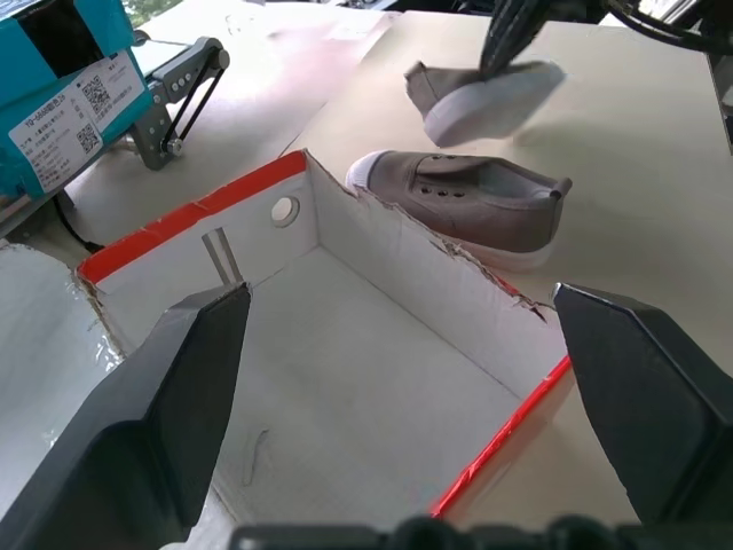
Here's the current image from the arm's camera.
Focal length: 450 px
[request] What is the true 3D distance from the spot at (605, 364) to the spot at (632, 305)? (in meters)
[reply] ~0.012 metres
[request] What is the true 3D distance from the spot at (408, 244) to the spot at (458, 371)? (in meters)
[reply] ~0.074 metres
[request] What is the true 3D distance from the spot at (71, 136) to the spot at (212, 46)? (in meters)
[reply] ~0.190 metres
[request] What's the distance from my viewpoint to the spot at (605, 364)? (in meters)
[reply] ~0.081 metres
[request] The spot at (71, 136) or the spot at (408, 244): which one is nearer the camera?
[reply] the spot at (408, 244)
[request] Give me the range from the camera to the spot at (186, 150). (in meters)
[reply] ~0.399 metres
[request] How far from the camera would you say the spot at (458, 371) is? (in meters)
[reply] ~0.241 metres
